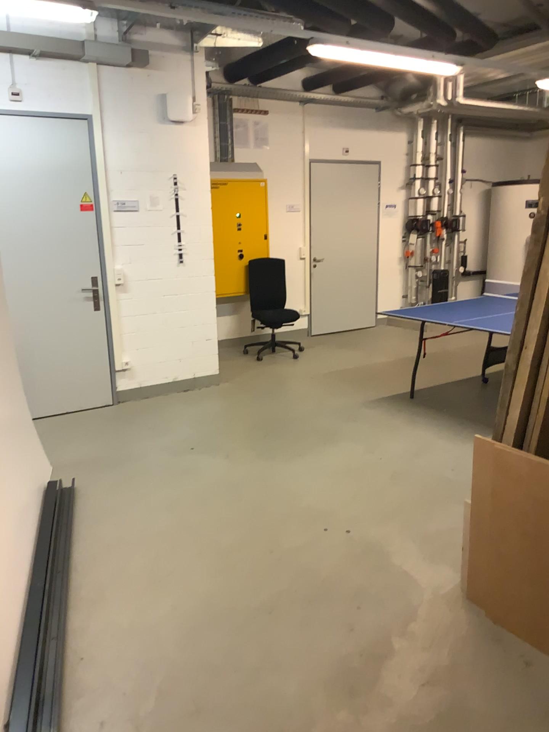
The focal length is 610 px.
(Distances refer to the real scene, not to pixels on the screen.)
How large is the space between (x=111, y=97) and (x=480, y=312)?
134 inches

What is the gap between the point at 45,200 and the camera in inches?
183

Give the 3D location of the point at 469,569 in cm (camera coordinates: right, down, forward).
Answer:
(78, 84, 241)

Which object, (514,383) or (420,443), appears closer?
(514,383)

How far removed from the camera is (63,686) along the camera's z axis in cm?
205

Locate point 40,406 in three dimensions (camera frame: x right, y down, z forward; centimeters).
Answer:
(-188, 39, 488)

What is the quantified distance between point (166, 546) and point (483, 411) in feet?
9.31

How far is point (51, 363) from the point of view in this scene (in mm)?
4875

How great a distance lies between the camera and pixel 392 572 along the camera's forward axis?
2.67 metres

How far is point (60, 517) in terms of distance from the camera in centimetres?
317

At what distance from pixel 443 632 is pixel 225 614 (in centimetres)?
84

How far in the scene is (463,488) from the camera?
3463 mm

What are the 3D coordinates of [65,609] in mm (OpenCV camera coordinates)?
(-837, 1013, 2447)

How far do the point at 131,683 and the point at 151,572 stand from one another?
26.9 inches

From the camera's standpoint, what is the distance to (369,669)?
6.90ft

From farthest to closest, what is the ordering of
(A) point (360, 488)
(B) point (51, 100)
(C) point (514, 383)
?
(B) point (51, 100)
(A) point (360, 488)
(C) point (514, 383)

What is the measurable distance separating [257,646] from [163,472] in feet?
5.67

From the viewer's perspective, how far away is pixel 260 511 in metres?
3.25

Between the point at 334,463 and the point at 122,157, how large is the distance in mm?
3052

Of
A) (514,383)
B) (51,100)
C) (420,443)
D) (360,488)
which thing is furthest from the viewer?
(51,100)

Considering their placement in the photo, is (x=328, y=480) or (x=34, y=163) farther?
(x=34, y=163)

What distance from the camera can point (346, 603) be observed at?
2.46 meters

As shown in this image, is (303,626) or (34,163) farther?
(34,163)
